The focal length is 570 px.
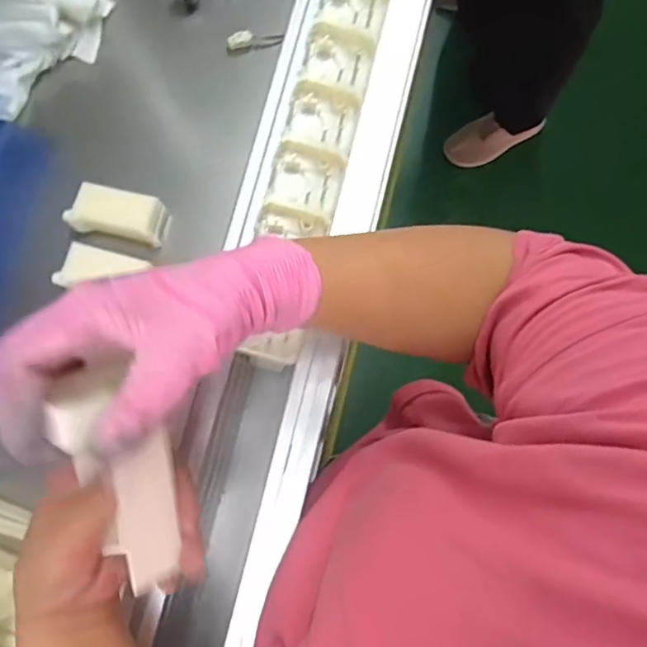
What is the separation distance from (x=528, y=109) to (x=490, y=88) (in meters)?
0.103

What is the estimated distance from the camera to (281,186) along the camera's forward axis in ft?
1.381

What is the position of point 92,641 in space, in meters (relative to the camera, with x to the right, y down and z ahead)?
(-0.124, 0.171, 0.306)

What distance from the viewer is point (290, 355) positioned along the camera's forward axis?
1.324 ft

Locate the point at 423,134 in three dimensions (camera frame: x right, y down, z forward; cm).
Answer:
(24.4, -45.9, 139.1)

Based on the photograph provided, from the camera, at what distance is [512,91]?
4.203ft

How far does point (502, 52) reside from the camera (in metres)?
1.248

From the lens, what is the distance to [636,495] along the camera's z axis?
0.590ft

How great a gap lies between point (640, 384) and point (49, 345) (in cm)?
23.1

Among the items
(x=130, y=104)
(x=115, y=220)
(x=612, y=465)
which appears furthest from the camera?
(x=130, y=104)

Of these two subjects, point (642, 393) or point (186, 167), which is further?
point (186, 167)

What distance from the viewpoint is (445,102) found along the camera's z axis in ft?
4.533

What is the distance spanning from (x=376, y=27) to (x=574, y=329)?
32.1 cm

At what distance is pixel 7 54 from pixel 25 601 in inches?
20.91

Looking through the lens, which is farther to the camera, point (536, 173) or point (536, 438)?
point (536, 173)

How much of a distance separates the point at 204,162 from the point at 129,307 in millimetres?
653

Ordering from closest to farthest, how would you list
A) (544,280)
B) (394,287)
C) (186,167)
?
(544,280) < (394,287) < (186,167)

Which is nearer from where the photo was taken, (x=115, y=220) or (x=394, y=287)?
(x=394, y=287)

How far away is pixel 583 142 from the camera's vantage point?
4.566 ft

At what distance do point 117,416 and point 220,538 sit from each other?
30.8cm

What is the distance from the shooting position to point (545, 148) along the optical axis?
54.45 inches

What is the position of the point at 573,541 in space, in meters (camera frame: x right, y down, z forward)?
(0.084, 0.073, 0.192)

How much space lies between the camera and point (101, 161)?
769 millimetres
